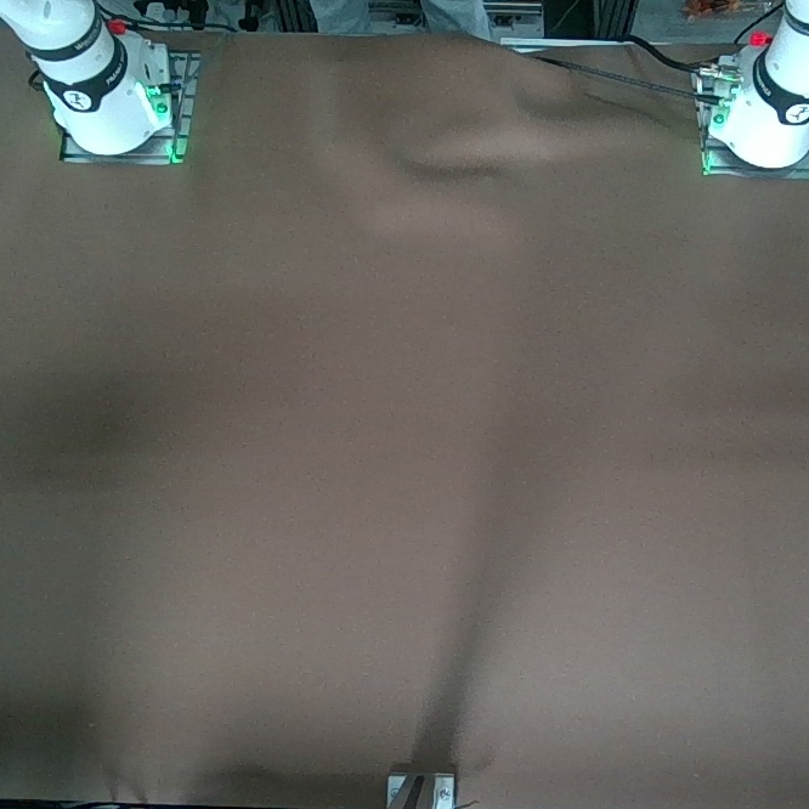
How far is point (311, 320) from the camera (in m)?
1.165
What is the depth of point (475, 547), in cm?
105.7
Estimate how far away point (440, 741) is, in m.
0.979
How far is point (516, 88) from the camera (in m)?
1.257
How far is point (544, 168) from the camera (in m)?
1.244
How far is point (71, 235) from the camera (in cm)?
121.1
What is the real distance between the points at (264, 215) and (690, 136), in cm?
68.5
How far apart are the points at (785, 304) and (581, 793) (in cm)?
74.3
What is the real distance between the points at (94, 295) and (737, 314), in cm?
95.3
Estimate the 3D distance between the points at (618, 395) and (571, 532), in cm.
21.2
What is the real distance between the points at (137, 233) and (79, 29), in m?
0.278
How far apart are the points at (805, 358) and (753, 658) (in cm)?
43.6
